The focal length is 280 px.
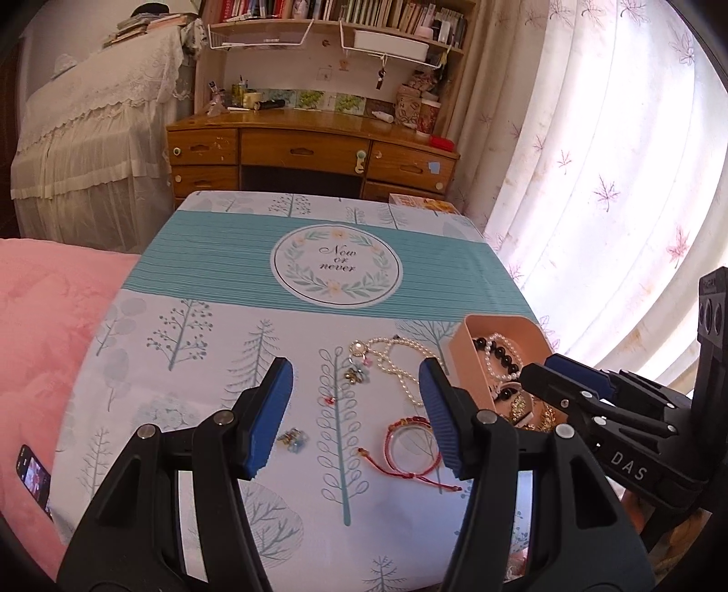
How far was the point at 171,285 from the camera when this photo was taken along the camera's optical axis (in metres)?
0.328

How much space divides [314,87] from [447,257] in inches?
49.89

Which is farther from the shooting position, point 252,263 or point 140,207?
point 140,207

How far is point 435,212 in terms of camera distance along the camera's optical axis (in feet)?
2.054

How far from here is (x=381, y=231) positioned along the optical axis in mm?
515

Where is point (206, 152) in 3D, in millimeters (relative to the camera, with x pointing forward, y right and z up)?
(890, -588, 520)

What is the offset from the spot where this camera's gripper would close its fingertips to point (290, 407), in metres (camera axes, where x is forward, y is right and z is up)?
(0.115, -0.064, -0.083)

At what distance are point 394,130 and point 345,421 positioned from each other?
3.853ft

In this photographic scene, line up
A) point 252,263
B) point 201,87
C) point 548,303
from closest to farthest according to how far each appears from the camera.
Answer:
1. point 252,263
2. point 548,303
3. point 201,87

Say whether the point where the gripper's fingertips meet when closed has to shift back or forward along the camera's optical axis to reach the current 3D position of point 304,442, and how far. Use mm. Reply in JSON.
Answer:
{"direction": "forward", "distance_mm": 92}

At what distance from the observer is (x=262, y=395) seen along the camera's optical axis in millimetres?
88

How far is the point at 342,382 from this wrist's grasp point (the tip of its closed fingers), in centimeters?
16.2

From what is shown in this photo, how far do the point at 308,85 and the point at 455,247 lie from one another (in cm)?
125.1

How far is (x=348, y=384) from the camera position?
0.909 ft

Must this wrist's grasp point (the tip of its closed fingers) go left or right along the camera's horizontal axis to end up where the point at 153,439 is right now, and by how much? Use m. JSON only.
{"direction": "left", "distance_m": 0.060}

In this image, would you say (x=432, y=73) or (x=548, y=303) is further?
(x=432, y=73)

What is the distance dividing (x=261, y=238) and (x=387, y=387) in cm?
30.8

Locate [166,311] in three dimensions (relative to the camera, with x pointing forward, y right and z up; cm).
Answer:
(29.5, -24.1, -3.3)

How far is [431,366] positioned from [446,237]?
1.563ft

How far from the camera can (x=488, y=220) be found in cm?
82.7

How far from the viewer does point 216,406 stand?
229 millimetres

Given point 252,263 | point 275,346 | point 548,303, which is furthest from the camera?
point 548,303

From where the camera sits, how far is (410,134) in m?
1.064

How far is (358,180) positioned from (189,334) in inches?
35.47

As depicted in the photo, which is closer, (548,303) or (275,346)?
(275,346)

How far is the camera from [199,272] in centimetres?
35.6

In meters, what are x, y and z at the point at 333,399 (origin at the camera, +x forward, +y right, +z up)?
(0.261, -0.023, -0.113)
